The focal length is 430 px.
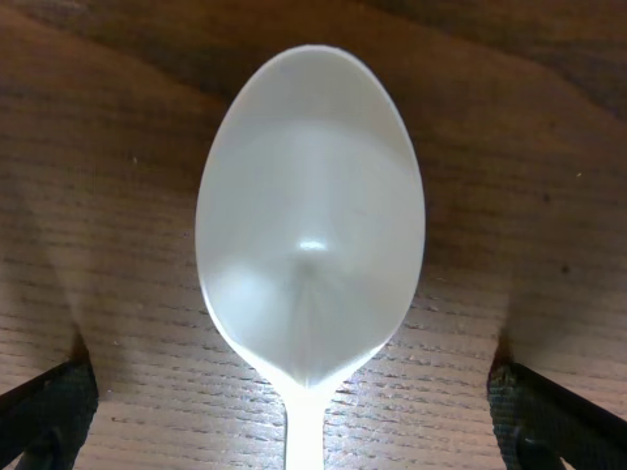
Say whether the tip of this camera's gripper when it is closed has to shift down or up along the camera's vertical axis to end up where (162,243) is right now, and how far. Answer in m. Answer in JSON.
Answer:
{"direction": "up", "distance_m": 0.032}

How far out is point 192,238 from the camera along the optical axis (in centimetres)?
8.0

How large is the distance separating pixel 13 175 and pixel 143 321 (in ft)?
0.121

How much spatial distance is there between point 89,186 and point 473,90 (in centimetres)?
6.9

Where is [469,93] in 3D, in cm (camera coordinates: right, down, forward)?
(2.6, -2.4, 7.2)

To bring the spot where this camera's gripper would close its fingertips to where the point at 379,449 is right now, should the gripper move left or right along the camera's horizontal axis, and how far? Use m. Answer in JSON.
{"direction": "right", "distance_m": 0.023}

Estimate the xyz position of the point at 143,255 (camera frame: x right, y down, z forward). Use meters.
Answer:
(-0.033, 0.004, 0.080)

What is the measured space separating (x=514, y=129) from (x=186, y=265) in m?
0.065

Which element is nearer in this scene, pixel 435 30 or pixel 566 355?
pixel 435 30

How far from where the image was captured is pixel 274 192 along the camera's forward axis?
0.220ft

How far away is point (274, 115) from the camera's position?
6.2 centimetres

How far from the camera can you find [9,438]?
0.215ft

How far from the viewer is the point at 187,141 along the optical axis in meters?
0.072

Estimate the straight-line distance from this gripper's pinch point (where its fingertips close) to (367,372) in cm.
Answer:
1.9

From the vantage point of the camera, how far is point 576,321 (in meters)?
0.093

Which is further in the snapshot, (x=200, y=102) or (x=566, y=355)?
(x=566, y=355)

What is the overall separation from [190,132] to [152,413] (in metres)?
0.067

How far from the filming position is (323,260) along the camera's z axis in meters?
0.073

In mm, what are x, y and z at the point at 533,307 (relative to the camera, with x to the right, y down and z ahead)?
(45, 15, 91)

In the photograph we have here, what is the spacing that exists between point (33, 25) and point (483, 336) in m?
0.102

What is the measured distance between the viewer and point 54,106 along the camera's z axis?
0.225 feet

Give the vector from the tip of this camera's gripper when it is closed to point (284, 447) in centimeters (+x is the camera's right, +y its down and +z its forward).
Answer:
(0.0, 1.8, 0.8)

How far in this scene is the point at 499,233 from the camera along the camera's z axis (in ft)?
0.273

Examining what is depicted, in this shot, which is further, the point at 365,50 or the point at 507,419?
the point at 507,419
